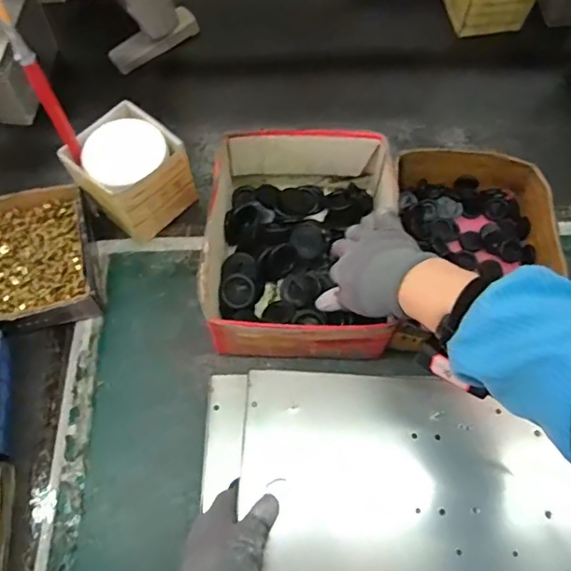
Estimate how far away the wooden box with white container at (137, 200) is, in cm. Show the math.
Edge pixels: (94, 122), (178, 217)
Physical size: about 16.0 cm
Apparent size = sqrt((178 - 94)^2 + (217 - 122)^2) = 127 px
Focal length: about 520 px
Depth = focal length * physical size / apparent size = 520 * 16.0 / 127 = 65.5 cm
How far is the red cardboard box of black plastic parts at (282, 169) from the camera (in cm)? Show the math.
Edge pixels: (297, 130), (297, 358)
Physical size: about 26.9 cm
Apparent size = 358 - 130 = 228 px
Depth = focal length * physical size / apparent size = 520 * 26.9 / 228 = 61.4 cm
